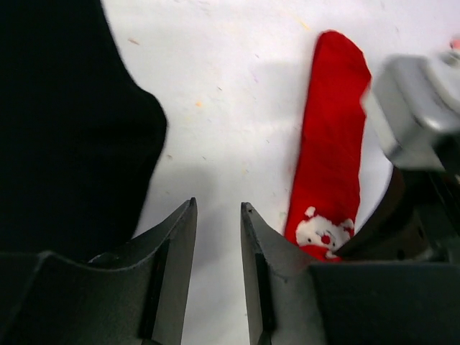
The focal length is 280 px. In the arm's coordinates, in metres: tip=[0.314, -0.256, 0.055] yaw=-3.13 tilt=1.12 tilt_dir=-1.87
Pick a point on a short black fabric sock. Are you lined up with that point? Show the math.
Short black fabric sock: pixel (83, 132)
Spot straight below the gripper: (185, 209)
Gap right in the image ≈ -0.065 m
Gap up in the image ≈ 0.040 m
Image right, in the arm's axes = (cos(yaw), sin(yaw)) = (cos(-3.13), sin(-3.13)) = (-1.000, -0.012)
Image up, in the arm's axes = (-sin(yaw), cos(yaw)) = (0.012, -1.000)
Move = gap right × image right + gap up × image up = -0.065 × (-1.000, -0.012) + 0.040 × (0.012, -1.000) = (0.065, -0.039) m
New position = tip + move = (0.314, -0.256) + (0.065, -0.039) = (0.379, -0.295) m
Distance to move = √(0.065² + (-0.039)²) = 0.076 m
Lined up (within 0.02 m)? 0.076 ≥ 0.02, so no
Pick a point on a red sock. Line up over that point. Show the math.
Red sock: pixel (325, 198)
Spot straight below the gripper: (185, 209)
Gap right in the image ≈ 0.124 m
Gap up in the image ≈ 0.013 m
Image right, in the arm's axes = (cos(yaw), sin(yaw)) = (cos(-3.13), sin(-3.13)) = (-1.000, -0.012)
Image up, in the arm's axes = (-sin(yaw), cos(yaw)) = (0.012, -1.000)
Move = gap right × image right + gap up × image up = 0.124 × (-1.000, -0.012) + 0.013 × (0.012, -1.000) = (-0.124, -0.014) m
New position = tip + move = (0.314, -0.256) + (-0.124, -0.014) = (0.190, -0.270) m
Distance to move = √((-0.124)² + (-0.014)²) = 0.125 m
Already lined up (within 0.02 m)? 0.125 ≥ 0.02, so no
